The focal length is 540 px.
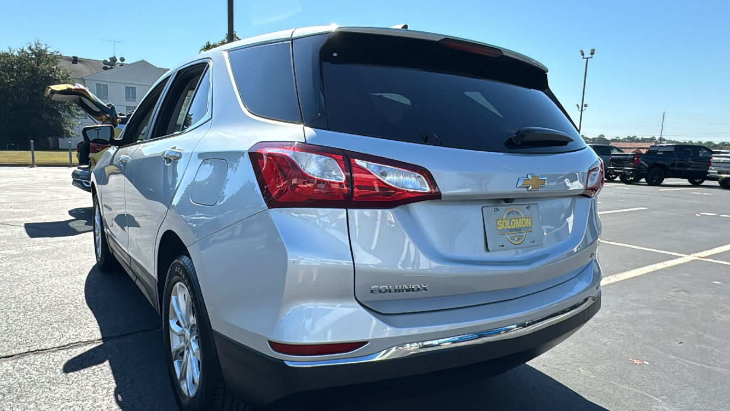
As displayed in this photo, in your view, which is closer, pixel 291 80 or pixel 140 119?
pixel 291 80

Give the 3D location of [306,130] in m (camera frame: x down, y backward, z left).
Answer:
(-0.26, -1.85, 0.20)

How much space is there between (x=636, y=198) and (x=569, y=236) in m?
14.6

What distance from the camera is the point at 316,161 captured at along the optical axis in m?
1.78

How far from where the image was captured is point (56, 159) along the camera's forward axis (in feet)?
90.2

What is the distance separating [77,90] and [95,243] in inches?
209

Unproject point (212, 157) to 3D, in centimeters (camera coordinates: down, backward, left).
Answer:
(-20, -221, 64)

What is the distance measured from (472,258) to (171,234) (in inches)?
56.3

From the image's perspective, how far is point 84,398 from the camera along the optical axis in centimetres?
259

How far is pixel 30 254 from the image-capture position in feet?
18.5

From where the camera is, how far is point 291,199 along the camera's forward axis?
1.77m

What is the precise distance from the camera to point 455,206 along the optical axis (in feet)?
6.29

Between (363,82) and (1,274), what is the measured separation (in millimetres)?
4446

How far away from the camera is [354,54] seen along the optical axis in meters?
2.10

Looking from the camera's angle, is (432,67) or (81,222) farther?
(81,222)

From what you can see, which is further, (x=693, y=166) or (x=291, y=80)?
(x=693, y=166)

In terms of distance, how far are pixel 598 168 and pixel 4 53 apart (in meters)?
58.2

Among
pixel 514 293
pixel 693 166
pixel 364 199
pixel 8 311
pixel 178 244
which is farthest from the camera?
pixel 693 166

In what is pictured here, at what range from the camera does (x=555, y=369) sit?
317cm

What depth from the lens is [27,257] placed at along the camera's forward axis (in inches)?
215

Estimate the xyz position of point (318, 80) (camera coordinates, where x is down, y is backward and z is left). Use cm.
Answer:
(-46, -197, 17)

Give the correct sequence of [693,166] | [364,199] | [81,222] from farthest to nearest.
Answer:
[693,166], [81,222], [364,199]

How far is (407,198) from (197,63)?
1762 millimetres
